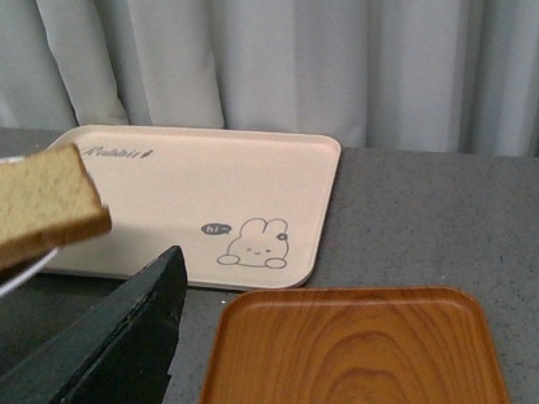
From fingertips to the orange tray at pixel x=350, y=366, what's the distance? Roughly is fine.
341 millimeters.

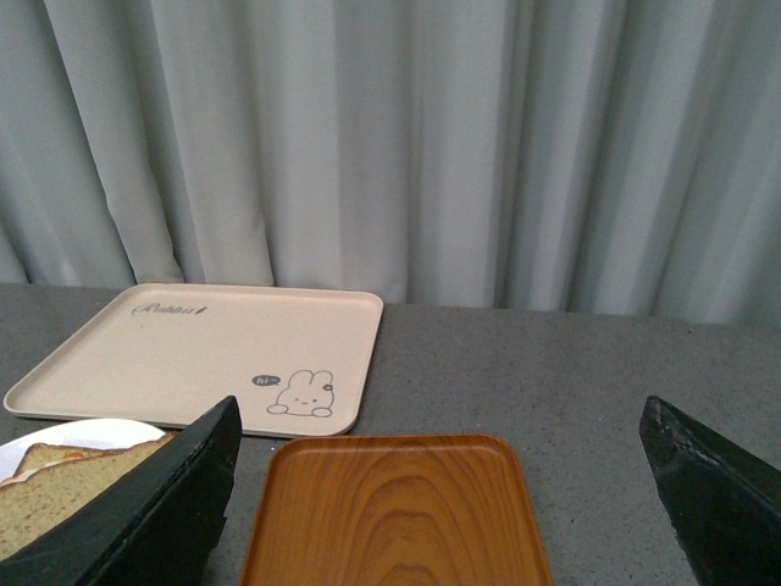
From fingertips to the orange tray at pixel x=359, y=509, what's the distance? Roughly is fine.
344 millimeters.

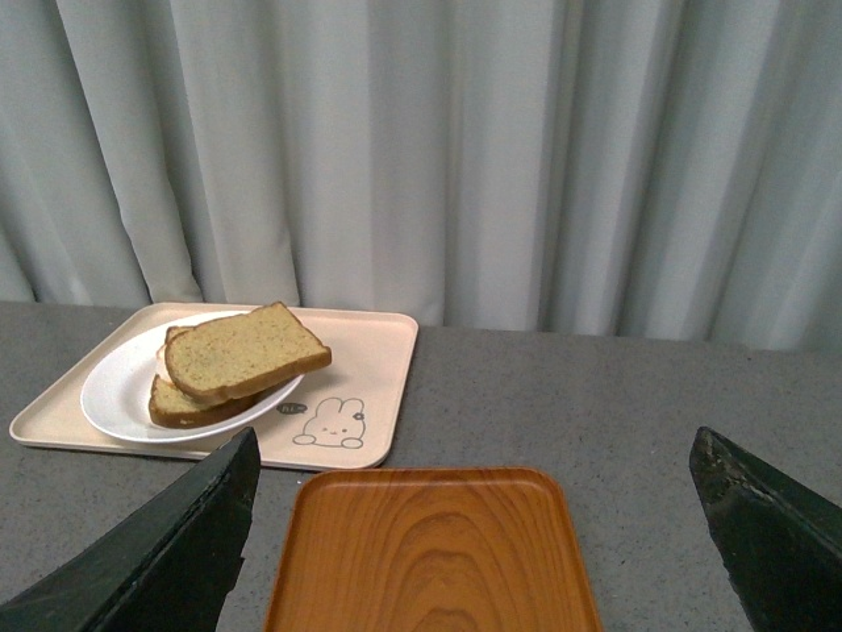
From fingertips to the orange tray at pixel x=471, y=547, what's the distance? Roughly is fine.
343 millimeters.

